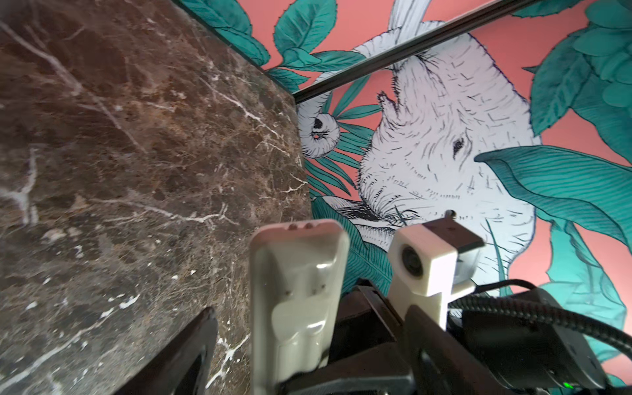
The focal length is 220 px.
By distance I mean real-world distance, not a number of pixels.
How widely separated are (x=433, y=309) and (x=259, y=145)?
19.97 inches

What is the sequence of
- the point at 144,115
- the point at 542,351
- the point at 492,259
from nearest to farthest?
1. the point at 542,351
2. the point at 144,115
3. the point at 492,259

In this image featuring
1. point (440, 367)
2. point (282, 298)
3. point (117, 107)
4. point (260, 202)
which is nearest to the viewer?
point (440, 367)

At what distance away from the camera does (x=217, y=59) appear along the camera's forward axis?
1.586ft

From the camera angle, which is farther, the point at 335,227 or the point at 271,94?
the point at 271,94

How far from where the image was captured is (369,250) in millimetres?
755

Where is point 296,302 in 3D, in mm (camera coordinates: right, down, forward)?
(-6, 50, 106)

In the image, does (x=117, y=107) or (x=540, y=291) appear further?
(x=117, y=107)

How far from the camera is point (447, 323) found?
214 mm

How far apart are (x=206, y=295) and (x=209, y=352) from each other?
0.314 meters

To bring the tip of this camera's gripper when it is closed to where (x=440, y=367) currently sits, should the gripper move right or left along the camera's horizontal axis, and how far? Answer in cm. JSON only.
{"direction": "right", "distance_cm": 4.2}

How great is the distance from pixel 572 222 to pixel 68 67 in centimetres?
98.9

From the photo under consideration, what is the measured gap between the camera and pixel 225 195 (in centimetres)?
43.5

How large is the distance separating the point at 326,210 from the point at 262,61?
501 millimetres

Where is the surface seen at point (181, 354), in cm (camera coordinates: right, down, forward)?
(-4.1, 4.8, 7.0)

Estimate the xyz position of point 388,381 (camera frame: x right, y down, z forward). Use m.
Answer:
(0.046, 0.104, 0.129)

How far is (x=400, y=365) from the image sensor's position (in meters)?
0.135

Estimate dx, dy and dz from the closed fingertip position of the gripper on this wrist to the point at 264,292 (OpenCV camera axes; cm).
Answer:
(-2.0, -0.7, 0.9)

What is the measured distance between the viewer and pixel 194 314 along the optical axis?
1.100 feet

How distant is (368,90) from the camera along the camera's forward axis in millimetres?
773

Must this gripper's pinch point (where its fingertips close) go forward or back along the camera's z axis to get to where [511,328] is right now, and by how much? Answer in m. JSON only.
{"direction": "forward", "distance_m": 0.067}

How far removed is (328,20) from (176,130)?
465mm

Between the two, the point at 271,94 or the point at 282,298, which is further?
the point at 271,94

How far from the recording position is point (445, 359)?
0.067 meters

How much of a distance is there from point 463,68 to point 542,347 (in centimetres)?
73.0

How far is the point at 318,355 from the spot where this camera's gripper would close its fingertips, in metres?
0.050

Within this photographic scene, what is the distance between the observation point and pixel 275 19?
0.541 m
